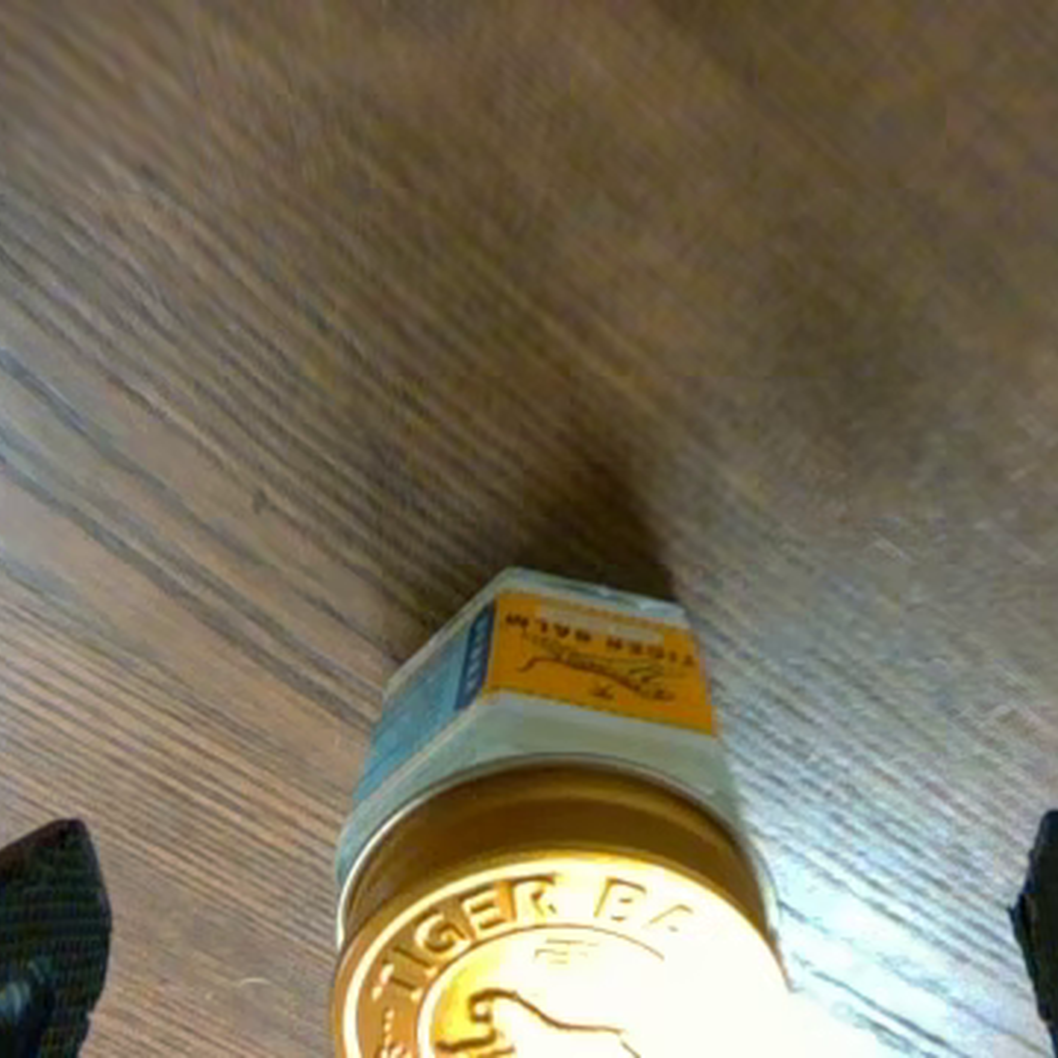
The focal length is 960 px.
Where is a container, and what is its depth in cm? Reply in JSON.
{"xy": [553, 921], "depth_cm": 7.6}
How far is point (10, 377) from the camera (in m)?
0.11
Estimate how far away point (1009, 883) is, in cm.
14.0
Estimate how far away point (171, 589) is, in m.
0.12
